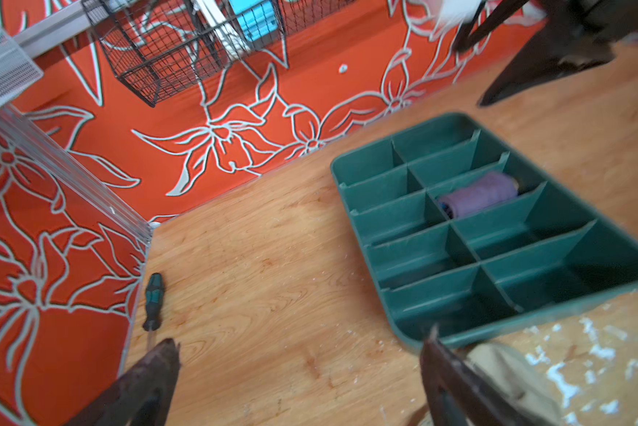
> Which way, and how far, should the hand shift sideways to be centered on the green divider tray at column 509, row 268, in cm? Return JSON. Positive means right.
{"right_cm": 25.8}
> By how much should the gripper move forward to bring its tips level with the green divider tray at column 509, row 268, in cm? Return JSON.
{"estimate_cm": 16.7}
